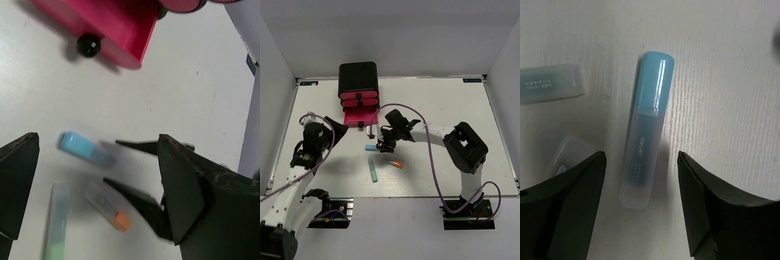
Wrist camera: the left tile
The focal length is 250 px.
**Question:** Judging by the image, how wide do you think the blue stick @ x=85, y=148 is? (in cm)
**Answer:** 2.4 cm

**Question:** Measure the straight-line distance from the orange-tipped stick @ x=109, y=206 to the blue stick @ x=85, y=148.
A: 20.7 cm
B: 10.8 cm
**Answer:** B

